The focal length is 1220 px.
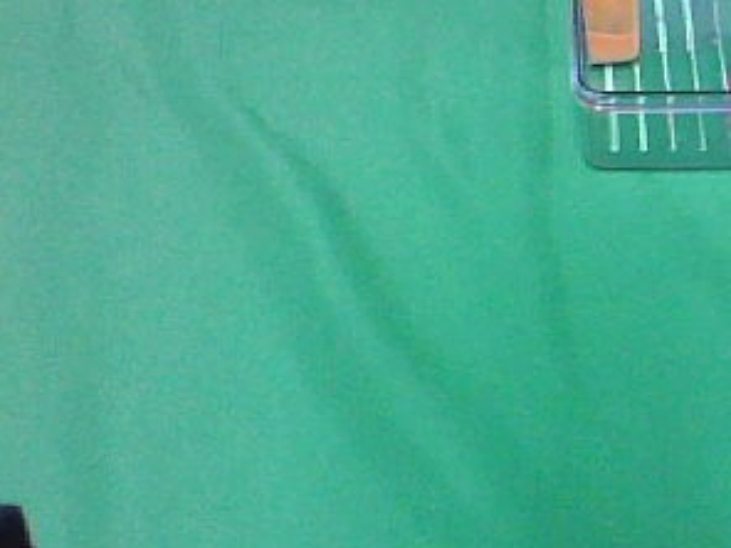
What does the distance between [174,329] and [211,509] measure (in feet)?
0.216

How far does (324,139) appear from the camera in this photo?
45.7cm

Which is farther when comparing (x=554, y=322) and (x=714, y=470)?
(x=554, y=322)

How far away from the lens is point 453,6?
1.595 feet

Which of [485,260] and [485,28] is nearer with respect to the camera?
[485,260]

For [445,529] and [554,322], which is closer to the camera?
[445,529]

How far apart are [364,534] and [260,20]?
21.4 cm

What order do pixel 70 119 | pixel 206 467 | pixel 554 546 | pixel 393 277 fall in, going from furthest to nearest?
pixel 70 119, pixel 393 277, pixel 206 467, pixel 554 546

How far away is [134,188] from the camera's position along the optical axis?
17.87 inches

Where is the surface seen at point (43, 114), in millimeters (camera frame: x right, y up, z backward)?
(-118, 59, -475)

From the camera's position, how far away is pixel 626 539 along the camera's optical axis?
14.61 inches

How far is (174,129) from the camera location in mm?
466

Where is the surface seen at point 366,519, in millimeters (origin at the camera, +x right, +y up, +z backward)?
(1, -76, -383)

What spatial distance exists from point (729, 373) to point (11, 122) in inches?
10.91

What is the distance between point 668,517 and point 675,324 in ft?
0.223

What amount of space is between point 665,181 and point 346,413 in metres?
0.144

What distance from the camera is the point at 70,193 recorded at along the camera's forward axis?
1.493 feet

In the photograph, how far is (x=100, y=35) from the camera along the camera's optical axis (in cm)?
49.2

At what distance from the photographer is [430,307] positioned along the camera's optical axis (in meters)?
0.418

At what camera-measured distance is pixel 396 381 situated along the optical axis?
0.405 m

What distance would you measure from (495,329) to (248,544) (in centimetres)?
10.5

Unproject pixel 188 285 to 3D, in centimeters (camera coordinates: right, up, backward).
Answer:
(-6.0, -0.4, -43.1)

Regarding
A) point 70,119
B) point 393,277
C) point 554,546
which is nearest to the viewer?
point 554,546
